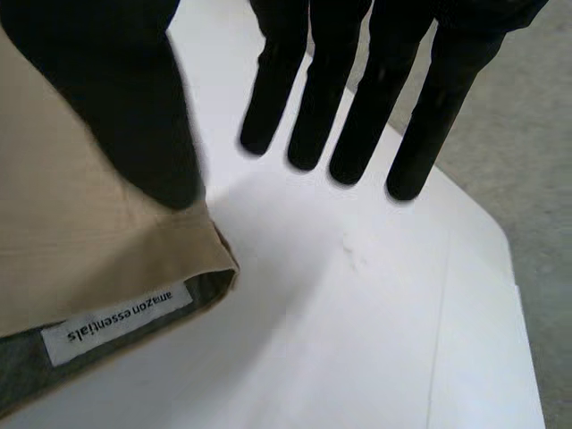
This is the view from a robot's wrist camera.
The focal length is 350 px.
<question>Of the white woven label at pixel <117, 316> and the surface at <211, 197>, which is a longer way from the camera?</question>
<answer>Looks like the surface at <211, 197>.</answer>
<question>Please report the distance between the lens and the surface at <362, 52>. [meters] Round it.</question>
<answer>Looks like 0.59 meters.</answer>
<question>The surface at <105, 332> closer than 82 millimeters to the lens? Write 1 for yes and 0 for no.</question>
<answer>0</answer>
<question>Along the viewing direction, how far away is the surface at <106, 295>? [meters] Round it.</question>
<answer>About 0.17 meters.</answer>
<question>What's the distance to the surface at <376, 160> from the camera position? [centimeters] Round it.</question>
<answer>47 centimeters.</answer>
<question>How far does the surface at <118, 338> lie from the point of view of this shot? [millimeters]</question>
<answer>Somewhere near 168 millimeters.</answer>
